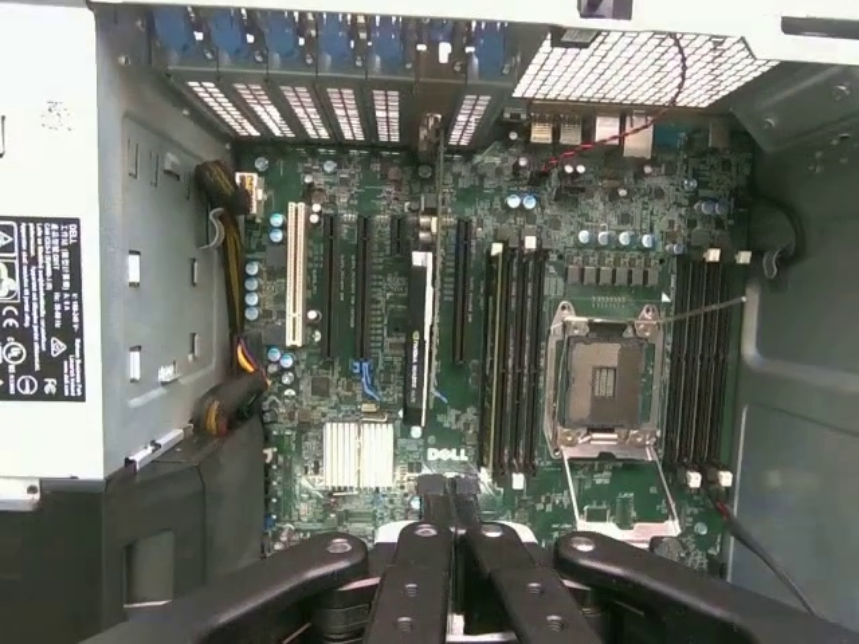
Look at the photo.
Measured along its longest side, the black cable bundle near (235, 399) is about 4.2 centimeters.
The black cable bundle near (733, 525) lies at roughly 32.0 centimeters from the camera.
